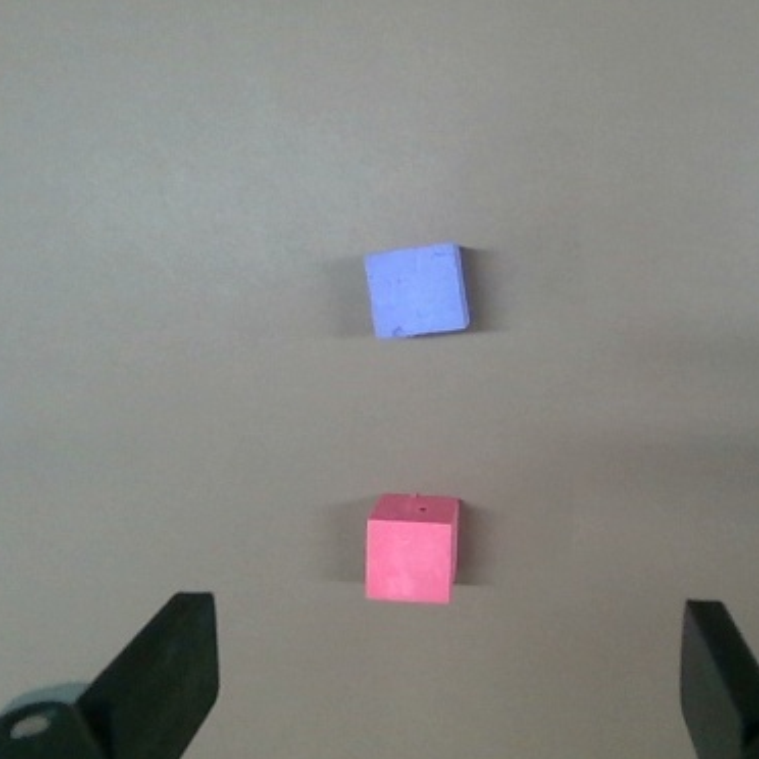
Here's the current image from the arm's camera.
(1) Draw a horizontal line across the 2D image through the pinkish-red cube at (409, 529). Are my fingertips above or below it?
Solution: In the 2D image, the fingertips are below the pinkish-red cube at (409, 529).
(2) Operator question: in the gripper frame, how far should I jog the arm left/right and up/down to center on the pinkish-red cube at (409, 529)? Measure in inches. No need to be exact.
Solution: Move 2 in left and 4 in down.
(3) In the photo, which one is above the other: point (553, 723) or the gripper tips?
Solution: In the photo, the gripper tips are above point (553, 723).
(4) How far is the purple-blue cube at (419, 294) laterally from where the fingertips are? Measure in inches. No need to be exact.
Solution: That's 2 in left.
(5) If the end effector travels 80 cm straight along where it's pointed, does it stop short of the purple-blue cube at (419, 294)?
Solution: No.
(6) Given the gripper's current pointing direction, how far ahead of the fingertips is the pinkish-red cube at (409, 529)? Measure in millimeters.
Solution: The pinkish-red cube at (409, 529) is 383 mm ahead.
